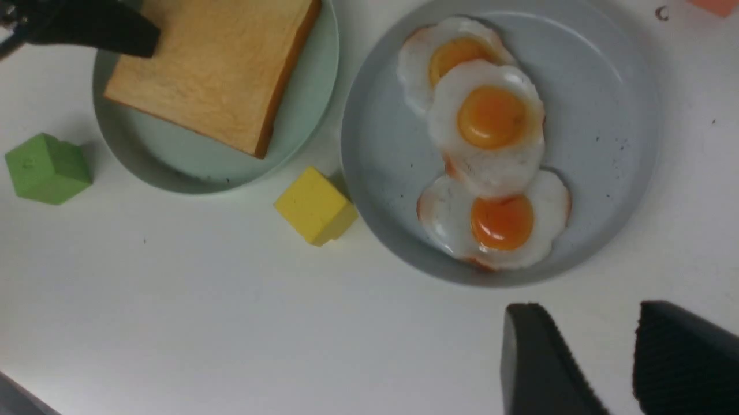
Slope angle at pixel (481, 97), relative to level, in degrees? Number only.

12

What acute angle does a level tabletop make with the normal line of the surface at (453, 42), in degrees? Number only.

74

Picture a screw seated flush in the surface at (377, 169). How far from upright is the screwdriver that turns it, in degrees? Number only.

7

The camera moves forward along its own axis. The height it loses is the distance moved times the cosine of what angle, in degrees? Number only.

17

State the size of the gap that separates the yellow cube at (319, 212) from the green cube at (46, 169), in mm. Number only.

158

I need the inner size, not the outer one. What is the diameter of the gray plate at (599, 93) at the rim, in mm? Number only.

184

